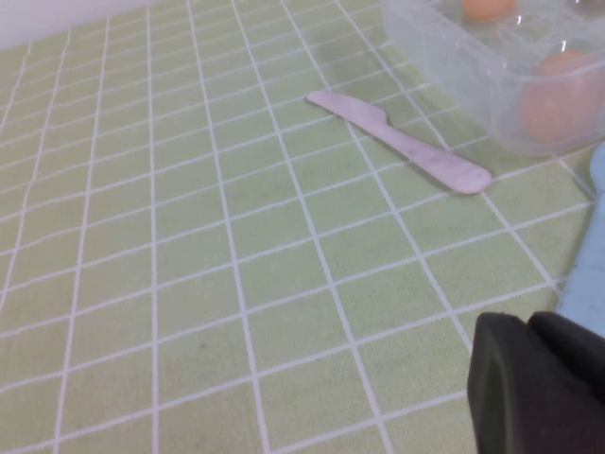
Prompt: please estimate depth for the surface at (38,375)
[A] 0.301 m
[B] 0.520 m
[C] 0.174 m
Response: [A]

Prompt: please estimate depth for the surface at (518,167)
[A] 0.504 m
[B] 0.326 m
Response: [B]

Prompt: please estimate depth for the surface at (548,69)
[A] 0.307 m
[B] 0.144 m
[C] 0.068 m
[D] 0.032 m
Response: [A]

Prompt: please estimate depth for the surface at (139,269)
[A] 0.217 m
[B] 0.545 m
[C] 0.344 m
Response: [C]

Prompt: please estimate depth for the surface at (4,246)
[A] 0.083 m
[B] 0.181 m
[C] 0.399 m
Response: [C]

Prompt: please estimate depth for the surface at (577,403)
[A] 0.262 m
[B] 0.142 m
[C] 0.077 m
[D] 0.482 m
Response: [C]

